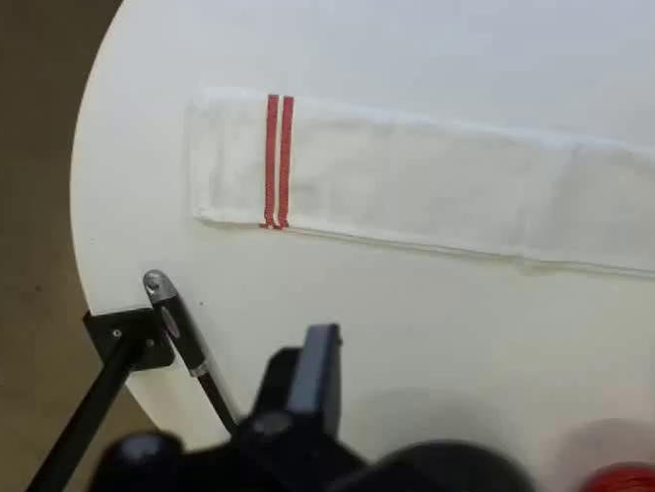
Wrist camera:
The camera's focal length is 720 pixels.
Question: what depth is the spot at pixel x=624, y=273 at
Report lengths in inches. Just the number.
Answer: 28.3

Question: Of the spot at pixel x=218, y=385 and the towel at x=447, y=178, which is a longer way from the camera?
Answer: spot at pixel x=218, y=385

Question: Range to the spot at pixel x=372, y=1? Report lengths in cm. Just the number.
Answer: 64.4

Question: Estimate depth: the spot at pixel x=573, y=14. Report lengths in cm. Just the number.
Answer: 61.9

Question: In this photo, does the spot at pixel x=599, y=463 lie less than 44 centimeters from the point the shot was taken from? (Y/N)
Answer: N

